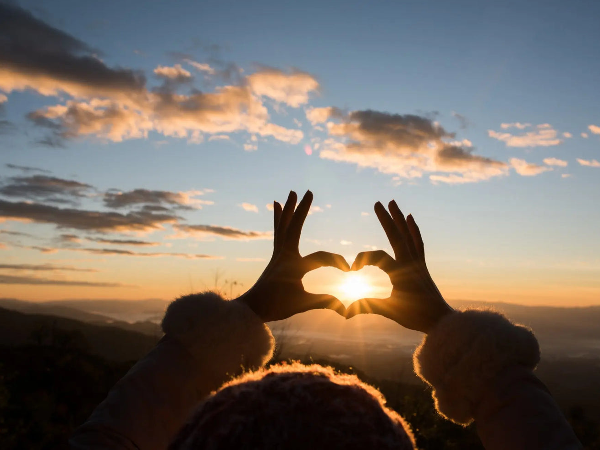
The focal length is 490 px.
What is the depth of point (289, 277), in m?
0.753
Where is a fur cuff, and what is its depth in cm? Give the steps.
Pixel: (470, 359)
Endpoints: (432, 385), (524, 326)
Apparent size = sqrt((524 - 432)**2 + (385 - 326)**2) = 109 px
True size ~ 14.0 cm
Distance from the camera = focal length * true size / apparent size = 490 * 14.0 / 109 = 62.9 cm
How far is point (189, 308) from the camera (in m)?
0.667
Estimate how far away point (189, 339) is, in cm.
64.1
